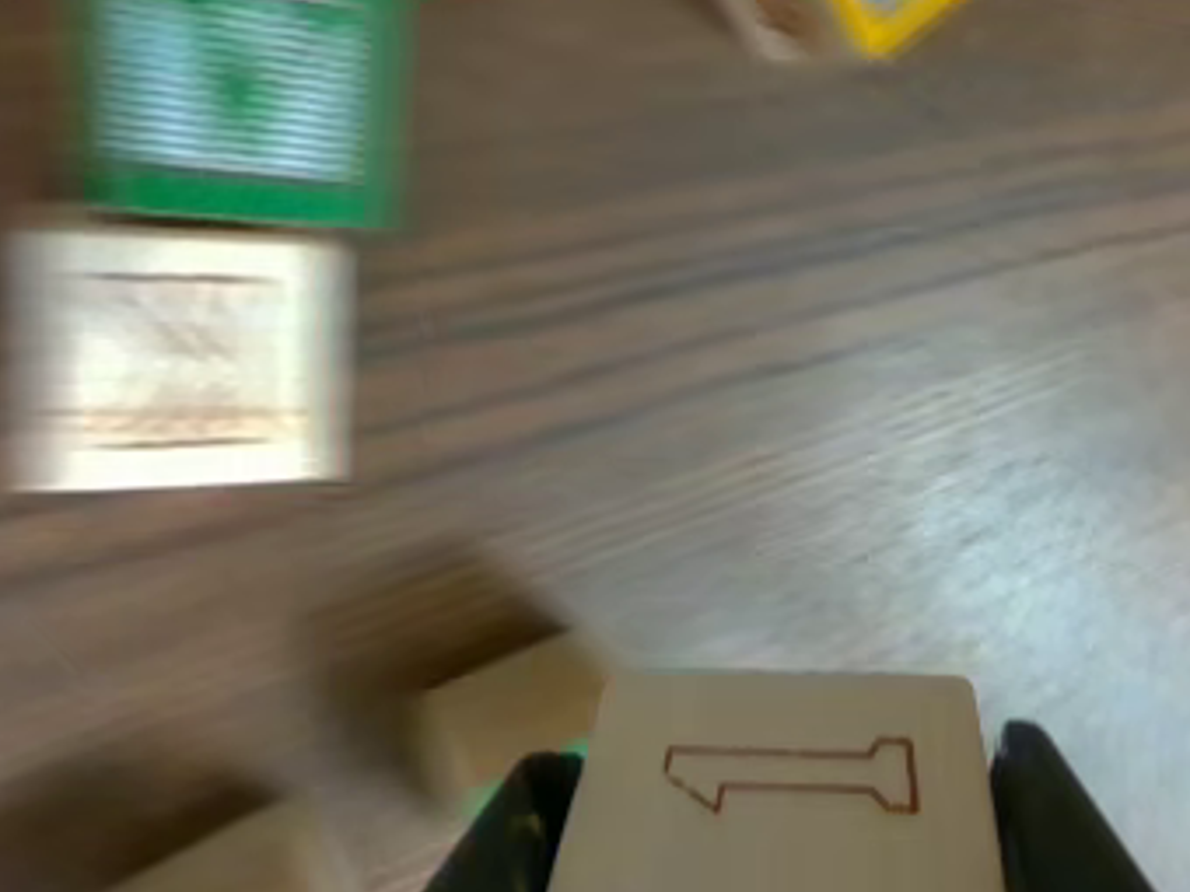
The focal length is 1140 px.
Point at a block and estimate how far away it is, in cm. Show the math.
Pixel: (176, 323)
Opposite edges: (176, 232), (176, 484)
Size in the image = 484 - 232 = 252 px
True size ≈ 3.0 cm
Distance from the camera = focal length · true size / size in the image = 1140 · 3.0 / 252 = 13.6 cm
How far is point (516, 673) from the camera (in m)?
0.197
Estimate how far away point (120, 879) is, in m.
0.172
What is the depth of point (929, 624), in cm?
24.5
